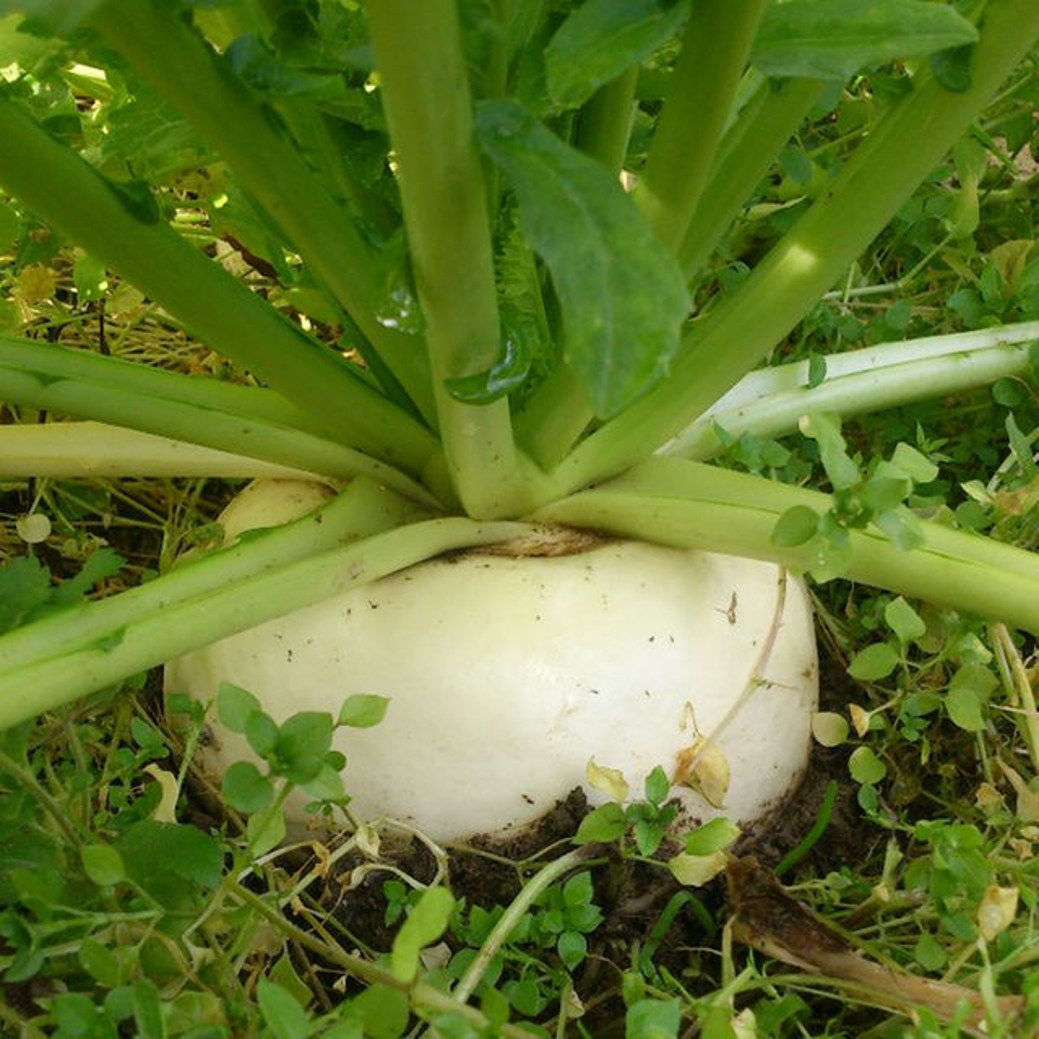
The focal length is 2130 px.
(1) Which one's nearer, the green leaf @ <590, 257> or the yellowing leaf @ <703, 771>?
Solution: the green leaf
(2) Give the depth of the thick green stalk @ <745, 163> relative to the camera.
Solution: That's 21.0 inches.
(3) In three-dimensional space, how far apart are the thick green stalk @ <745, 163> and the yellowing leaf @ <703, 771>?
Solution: It comes to 6.1 inches.
